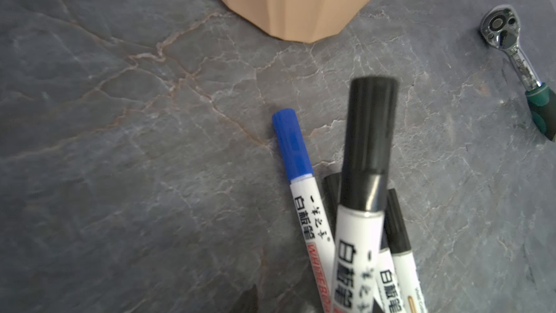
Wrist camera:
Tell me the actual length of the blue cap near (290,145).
The actual length of the blue cap near (290,145) is close to 0.034 m.
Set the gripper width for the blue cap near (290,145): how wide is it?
Width-wise, the blue cap near (290,145) comes in at 0.013 m.
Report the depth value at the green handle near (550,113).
The estimated depth of the green handle near (550,113) from the camera is 0.227 m.
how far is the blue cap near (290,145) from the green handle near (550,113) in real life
A straight line from the green handle near (550,113) to the blue cap near (290,145) would be 0.292 m long.
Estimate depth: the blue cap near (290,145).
The blue cap near (290,145) lies at roughly 0.111 m from the camera.
